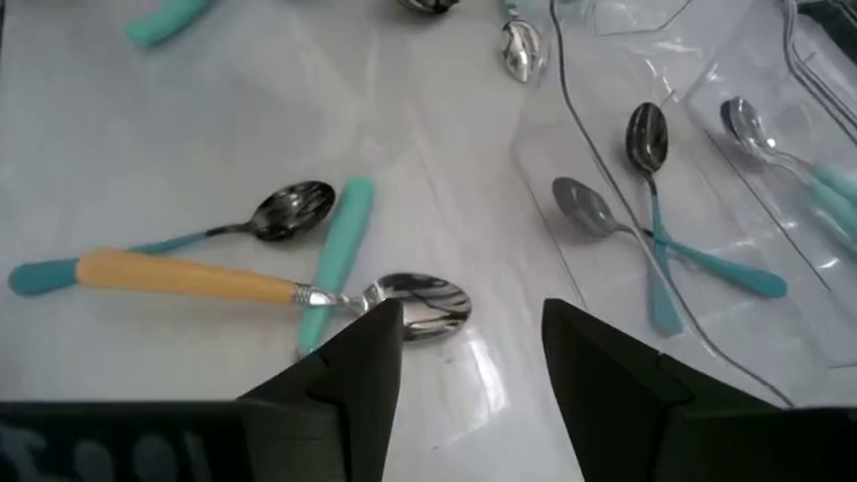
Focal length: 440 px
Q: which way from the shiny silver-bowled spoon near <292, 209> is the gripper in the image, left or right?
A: right
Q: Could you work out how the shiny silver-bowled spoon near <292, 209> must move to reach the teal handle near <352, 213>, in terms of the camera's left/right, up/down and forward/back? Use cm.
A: 3.3 cm to the right, 0.2 cm down, 1.2 cm forward
